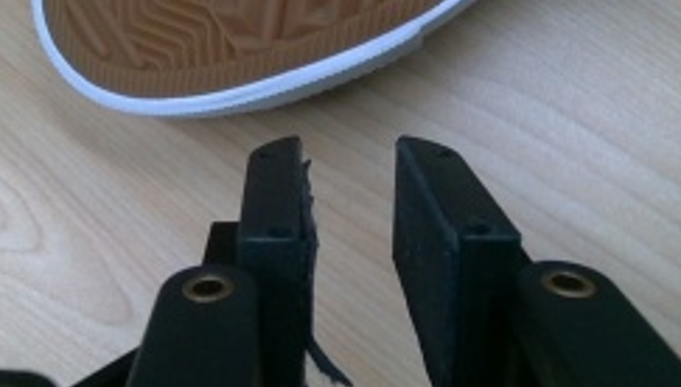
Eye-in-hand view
point (581, 4) camera range ... 20.1 centimeters
depth of point (116, 12) ... 15.9 centimeters
point (679, 144) depth estimate ... 19.5 centimeters
larger camera distance point (326, 144) or point (107, 49) ... point (326, 144)
distance camera to point (665, 279) ... 18.8 centimeters
depth to point (438, 318) ... 8.1 centimeters
Euclidean distance point (665, 279) to point (326, 144) ... 10.8 centimeters
